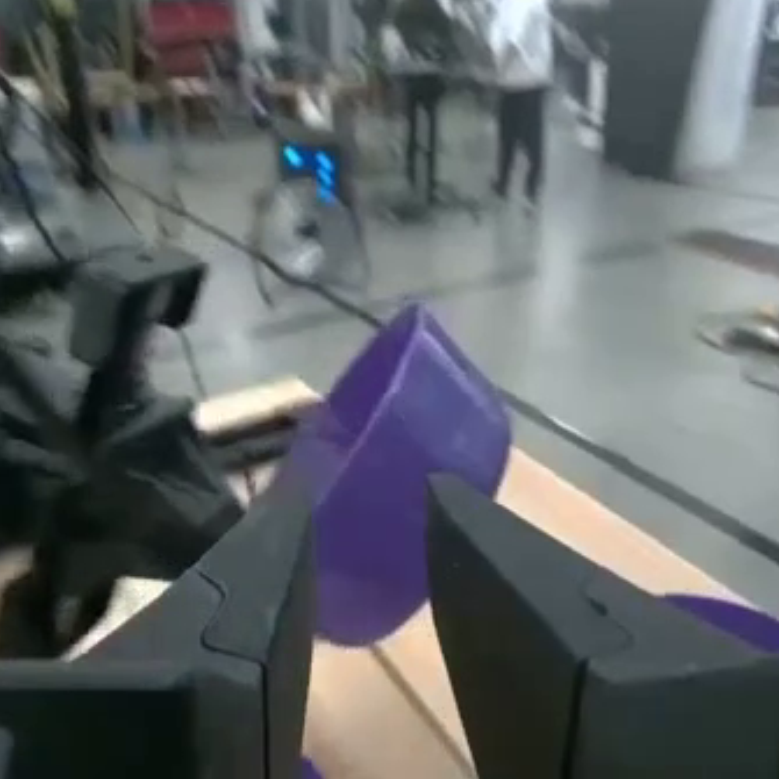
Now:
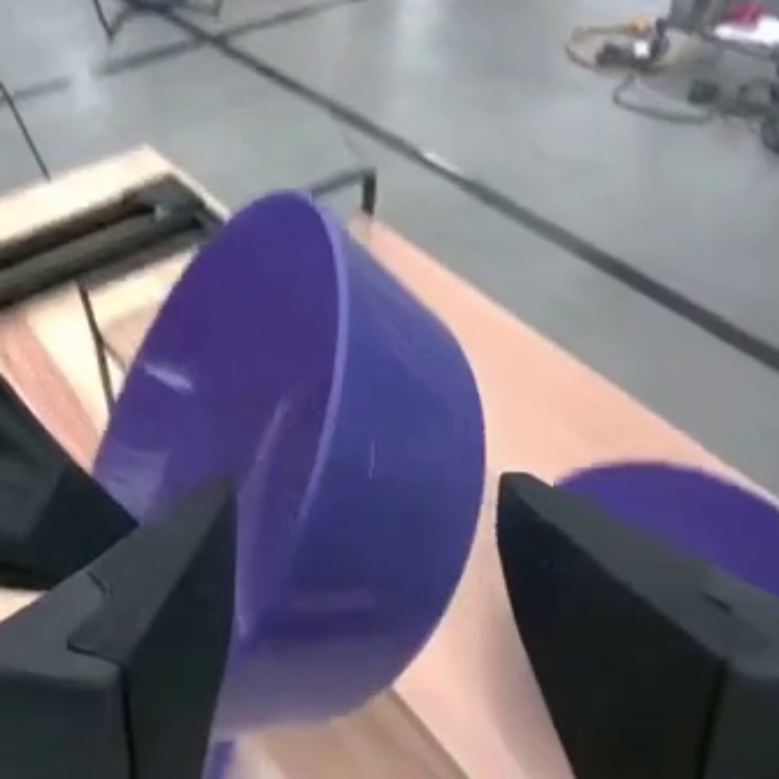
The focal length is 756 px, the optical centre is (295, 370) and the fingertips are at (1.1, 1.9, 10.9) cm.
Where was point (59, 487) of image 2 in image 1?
[223, 507]
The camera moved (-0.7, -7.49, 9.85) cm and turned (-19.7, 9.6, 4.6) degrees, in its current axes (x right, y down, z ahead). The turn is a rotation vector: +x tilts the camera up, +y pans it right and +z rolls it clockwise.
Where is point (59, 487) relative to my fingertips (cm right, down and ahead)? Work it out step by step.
Same point in image 1: (223, 507)
Lens distortion: small
Corrected for the turn = (223, 507) rotated by (19.7, -9.6, -4.6) degrees = (92, 255)
Disparity in y = 255 - 487 = -232 px
Pixels from centre = 255 - 370 = -115 px
Depth = (focal length * move down - pixels from centre * move ahead) / disparity = (756 * (-7.49) - (-115) * 9.85) / (-232) = (-5662.44 - (-1132.75)) / (-232) = -4529.69 / (-232) = 19.5 cm
Right of the camera = (x - centre x) * depth / focal length = (59 - 295) * 19.5 / 756 = -6.1 cm
Down from the camera = (y - centre y) * depth / focal length = (487 - 370) * 19.5 / 756 = 3.0 cm
Offset = (right, down, depth) - fingertips = (-6.1, 3.0, 19.5) - (1.1, 1.9, 10.9) = (-7.2, 1.1, 8.6) cm
Between the fingers? no
